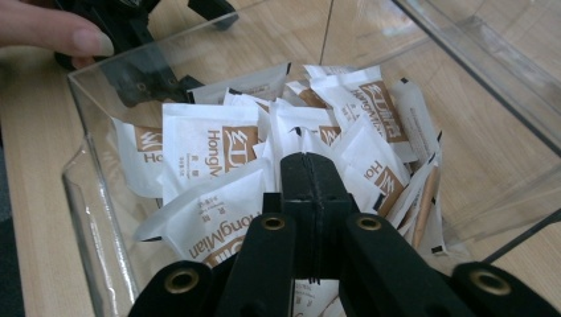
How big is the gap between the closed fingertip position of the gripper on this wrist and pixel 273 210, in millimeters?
27

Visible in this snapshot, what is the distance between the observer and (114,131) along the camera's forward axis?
14.3 centimetres

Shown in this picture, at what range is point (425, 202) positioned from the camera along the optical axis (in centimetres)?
13.2

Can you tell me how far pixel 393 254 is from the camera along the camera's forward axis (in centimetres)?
6.1

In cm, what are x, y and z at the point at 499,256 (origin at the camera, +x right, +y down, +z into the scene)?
(13.0, 5.9, 16.9)

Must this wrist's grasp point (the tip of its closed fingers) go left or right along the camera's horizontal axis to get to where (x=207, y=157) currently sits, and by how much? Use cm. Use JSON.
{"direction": "left", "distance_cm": 4.5}

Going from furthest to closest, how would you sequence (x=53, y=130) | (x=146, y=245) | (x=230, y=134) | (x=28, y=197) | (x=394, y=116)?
(x=53, y=130) → (x=28, y=197) → (x=394, y=116) → (x=230, y=134) → (x=146, y=245)

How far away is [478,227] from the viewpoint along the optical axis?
0.196m

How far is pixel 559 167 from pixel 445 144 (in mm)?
84

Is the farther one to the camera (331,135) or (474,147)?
(474,147)

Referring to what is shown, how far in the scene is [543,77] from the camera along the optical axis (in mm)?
255

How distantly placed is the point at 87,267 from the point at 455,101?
0.273m

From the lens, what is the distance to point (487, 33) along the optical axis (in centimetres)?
27.8

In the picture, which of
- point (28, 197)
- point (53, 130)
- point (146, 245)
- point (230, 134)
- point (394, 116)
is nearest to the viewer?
point (146, 245)

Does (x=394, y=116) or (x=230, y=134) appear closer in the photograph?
(x=230, y=134)

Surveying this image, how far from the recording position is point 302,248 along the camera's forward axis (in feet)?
0.268

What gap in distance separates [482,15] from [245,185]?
306mm

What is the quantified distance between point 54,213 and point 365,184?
20.8 centimetres

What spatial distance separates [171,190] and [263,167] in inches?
1.79

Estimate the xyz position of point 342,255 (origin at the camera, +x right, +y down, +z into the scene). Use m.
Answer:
(0.017, 0.027, 0.080)

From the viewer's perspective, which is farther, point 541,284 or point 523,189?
point 523,189

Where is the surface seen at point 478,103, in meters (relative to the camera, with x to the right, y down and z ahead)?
(0.168, -0.046, 0.241)

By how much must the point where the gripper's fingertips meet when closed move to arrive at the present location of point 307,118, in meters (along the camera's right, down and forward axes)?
(0.006, -0.028, 0.045)

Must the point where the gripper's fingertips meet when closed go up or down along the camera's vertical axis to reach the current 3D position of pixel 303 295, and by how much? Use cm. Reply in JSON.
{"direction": "down", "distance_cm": 3.9}

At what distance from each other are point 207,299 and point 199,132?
0.105 metres

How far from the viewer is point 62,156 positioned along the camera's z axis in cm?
21.7

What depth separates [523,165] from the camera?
0.217m
